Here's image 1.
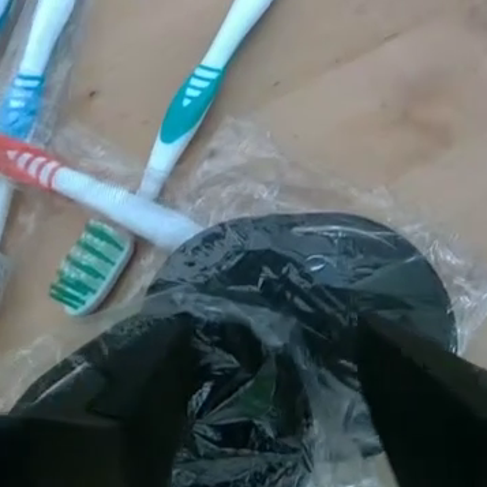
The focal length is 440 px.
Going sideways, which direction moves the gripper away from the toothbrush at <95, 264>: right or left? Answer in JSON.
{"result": "right"}
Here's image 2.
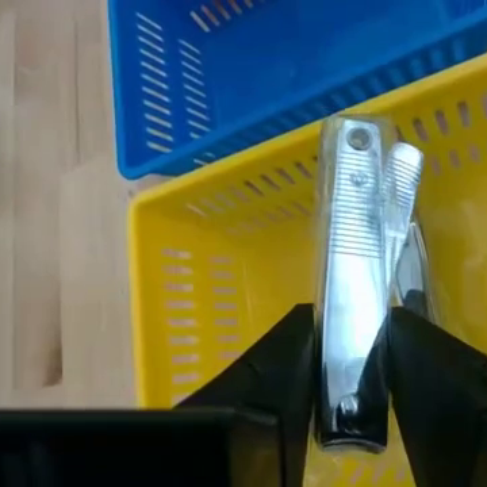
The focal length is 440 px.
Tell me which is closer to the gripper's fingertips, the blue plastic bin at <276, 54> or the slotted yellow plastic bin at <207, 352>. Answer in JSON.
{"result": "slotted yellow plastic bin"}
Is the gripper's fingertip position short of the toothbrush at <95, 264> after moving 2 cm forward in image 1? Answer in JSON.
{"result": true}
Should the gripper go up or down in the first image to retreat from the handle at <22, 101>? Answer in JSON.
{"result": "down"}
